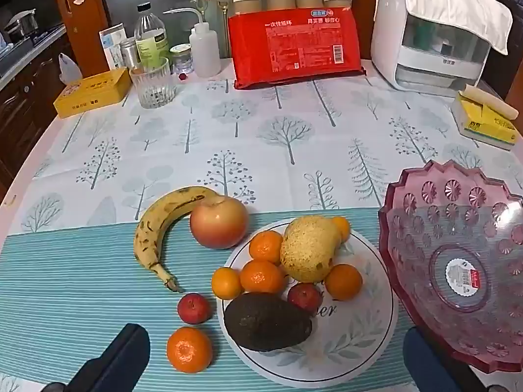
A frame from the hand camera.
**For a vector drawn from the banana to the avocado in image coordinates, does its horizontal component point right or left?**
right

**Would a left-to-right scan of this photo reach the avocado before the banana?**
no

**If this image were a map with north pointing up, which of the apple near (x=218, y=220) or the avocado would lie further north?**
the apple

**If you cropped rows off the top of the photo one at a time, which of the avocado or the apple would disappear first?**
the apple

